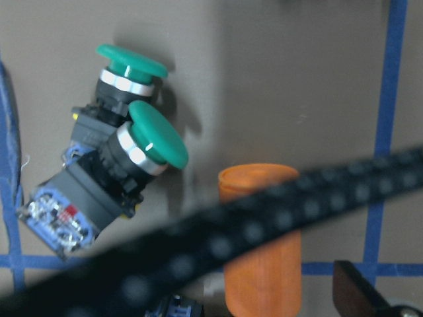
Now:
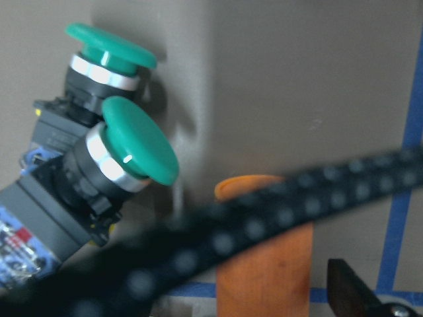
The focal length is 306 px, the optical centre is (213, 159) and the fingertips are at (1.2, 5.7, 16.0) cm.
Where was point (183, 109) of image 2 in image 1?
[190, 110]
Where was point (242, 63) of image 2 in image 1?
[237, 70]
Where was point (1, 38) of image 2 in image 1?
[41, 58]
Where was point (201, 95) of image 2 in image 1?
[205, 98]
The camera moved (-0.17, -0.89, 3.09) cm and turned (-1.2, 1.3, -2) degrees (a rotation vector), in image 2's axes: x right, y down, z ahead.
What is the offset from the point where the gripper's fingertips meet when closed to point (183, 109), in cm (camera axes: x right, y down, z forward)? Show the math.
Same point in image 1: (190, 110)
Lens distortion: small
With the camera's turn undone = (190, 110) rotated by (1.2, -1.3, 2) degrees = (185, 102)
Shift in y = 102 - 109 = -7 px, too small to triangulate
Estimated depth ≈ 15.6 cm
Right of the camera = (x - centre x) * depth / focal length = (183 - 213) * 15.6 / 306 = -1.5 cm
Down from the camera = (y - centre y) * depth / focal length = (109 - 159) * 15.6 / 306 = -2.5 cm
Offset = (right, down, depth) - fingertips = (-1.5, -2.5, 15.6) - (1.2, 5.7, 16.0) = (-2.7, -8.2, -0.4) cm
Is that point where the fingertips would close? no
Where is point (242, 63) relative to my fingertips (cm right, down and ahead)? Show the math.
Same point in image 1: (237, 70)
Lens distortion: small
With the camera's turn undone = (237, 70) rotated by (1.2, -1.3, 2) degrees = (233, 64)
Shift in x = 233 - 242 = -9 px, too small to triangulate
Estimated depth ≈ 15.1 cm
Right of the camera = (x - centre x) * depth / focal length = (242 - 213) * 15.1 / 306 = 1.4 cm
Down from the camera = (y - centre y) * depth / focal length = (63 - 159) * 15.1 / 306 = -4.7 cm
Offset = (right, down, depth) - fingertips = (1.4, -4.7, 15.1) - (1.2, 5.7, 16.0) = (0.2, -10.4, -0.9) cm
Is that point where the fingertips would close? no
